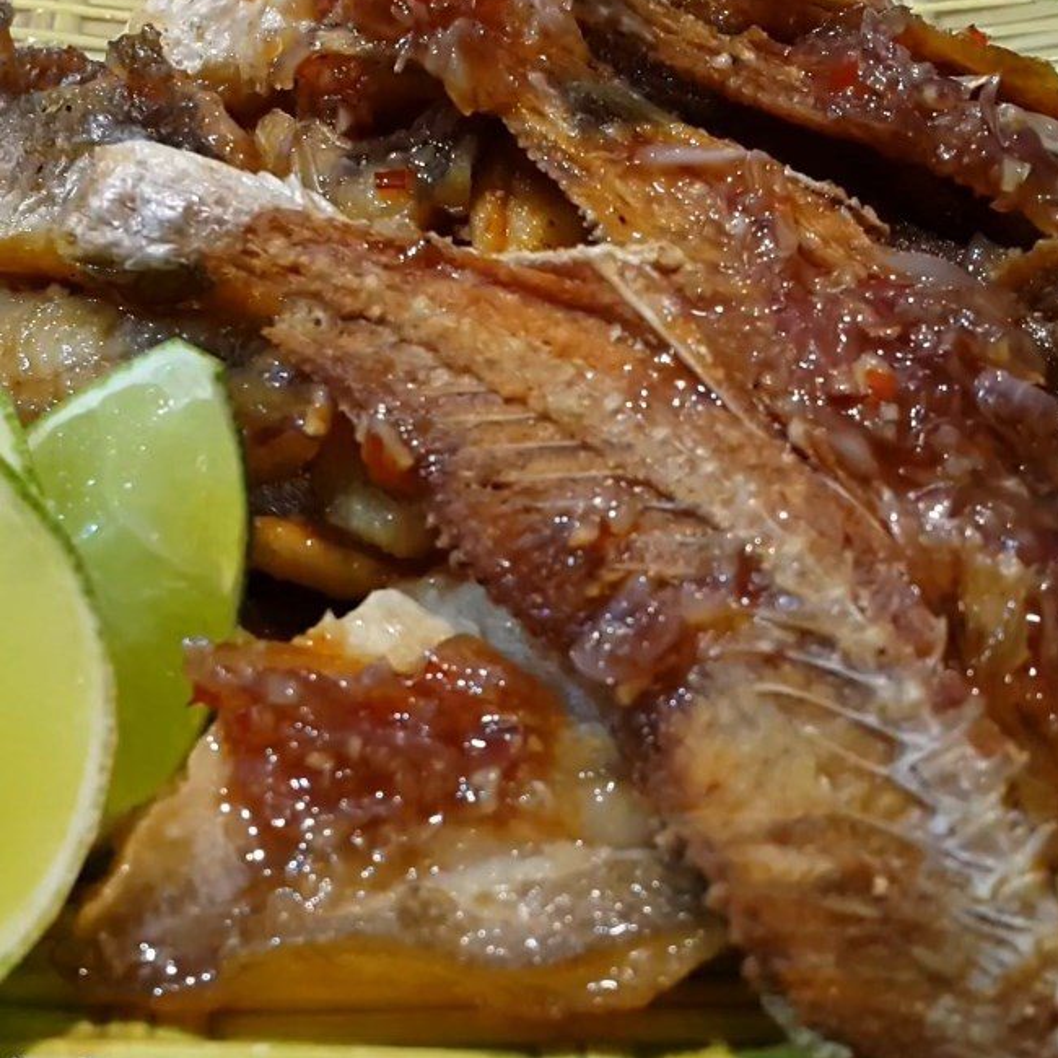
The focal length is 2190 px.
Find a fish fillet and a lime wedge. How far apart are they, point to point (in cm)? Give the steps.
Fish fillet: at (389, 840), depth: about 22.9 cm
Lime wedge: at (152, 537), depth: about 24.6 cm
Offset across the image: about 4.3 cm
Depth offset = 24.6 - 22.9 = 1.7 cm
Total distance = sqrt(offset across the image^2 + depth offset^2) = sqrt(4.3^2 + 1.7^2) = 4.6 cm
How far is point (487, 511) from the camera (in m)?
0.233
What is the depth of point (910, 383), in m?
0.235
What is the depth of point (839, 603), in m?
0.218
